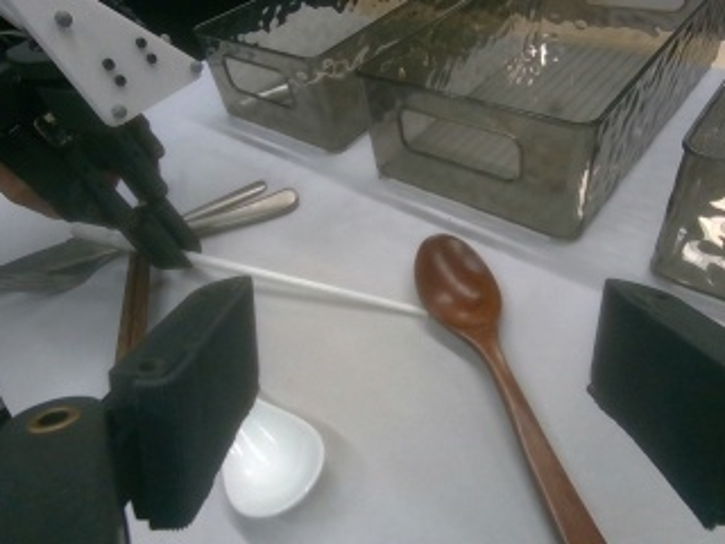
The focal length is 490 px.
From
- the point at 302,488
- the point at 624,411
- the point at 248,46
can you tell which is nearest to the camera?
the point at 624,411

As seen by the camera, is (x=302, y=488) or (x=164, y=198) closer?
(x=302, y=488)

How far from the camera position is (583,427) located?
20.5 centimetres

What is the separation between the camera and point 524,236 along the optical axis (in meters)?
0.287

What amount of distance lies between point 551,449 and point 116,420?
17.6cm

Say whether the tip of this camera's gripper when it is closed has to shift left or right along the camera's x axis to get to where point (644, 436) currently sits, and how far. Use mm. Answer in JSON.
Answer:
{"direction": "right", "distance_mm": 36}

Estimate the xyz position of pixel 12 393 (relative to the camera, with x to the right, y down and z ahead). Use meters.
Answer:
(-0.194, 0.067, 0.278)

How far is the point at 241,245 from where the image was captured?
1.082 feet

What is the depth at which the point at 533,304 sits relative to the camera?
0.831 feet

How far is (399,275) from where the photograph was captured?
0.285m

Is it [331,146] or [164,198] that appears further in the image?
[331,146]

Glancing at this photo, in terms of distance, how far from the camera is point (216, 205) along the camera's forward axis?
361mm

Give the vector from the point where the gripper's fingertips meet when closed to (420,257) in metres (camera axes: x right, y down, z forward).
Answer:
(0.018, -0.015, 0.151)

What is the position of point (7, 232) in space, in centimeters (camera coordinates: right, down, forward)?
(-27.7, -3.1, 39.2)

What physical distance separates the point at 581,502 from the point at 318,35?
19.02 inches

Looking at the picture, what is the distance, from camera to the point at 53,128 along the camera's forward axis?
0.235 m

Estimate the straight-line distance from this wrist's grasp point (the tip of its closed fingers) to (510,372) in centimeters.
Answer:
12.5

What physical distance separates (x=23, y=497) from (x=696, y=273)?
267 millimetres

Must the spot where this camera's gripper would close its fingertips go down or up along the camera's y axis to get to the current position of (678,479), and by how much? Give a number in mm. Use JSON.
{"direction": "down", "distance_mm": 26}

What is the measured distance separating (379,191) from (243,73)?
160 mm

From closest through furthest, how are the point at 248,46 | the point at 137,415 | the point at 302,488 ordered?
1. the point at 137,415
2. the point at 302,488
3. the point at 248,46

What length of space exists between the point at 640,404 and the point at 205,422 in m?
0.073

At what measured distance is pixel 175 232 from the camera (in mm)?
302

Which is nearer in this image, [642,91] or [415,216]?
[642,91]

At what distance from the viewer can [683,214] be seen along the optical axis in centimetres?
21.8

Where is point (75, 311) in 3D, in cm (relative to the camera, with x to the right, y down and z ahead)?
(-18.0, 2.5, 31.4)

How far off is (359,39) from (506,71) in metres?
0.145
